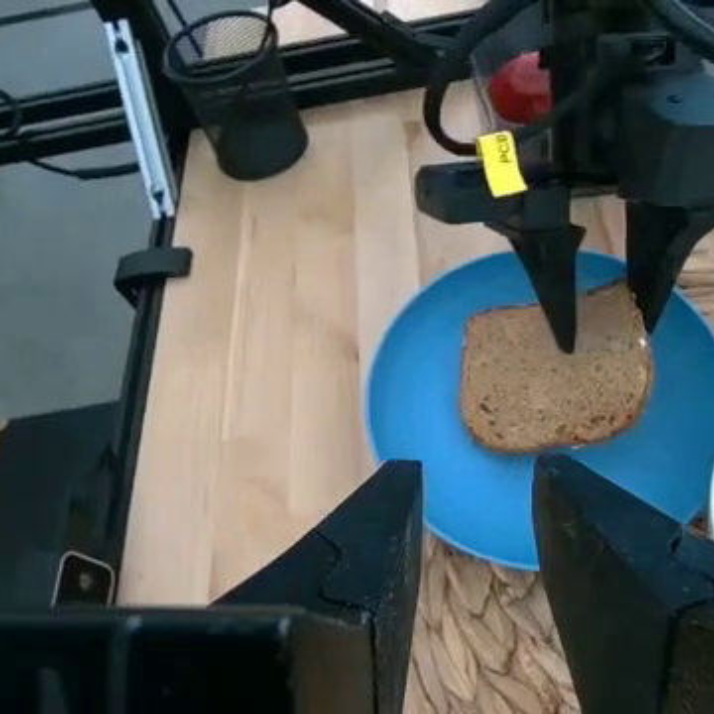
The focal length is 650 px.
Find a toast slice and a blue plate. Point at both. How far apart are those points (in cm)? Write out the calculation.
Toast slice: at (544, 397), depth ≈ 36.6 cm
Blue plate: at (655, 459), depth ≈ 34.4 cm
Gap in the image plane ≈ 6.4 cm
Depth gap = 36.6 − 34.4 = 2.2 cm
Straight-line distance = √(gap in the image plane² + depth gap²) = √(6.4² + 2.2²) = 6.8 cm
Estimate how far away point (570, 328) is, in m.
0.336
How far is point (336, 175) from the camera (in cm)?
53.5
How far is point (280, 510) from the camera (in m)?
0.386
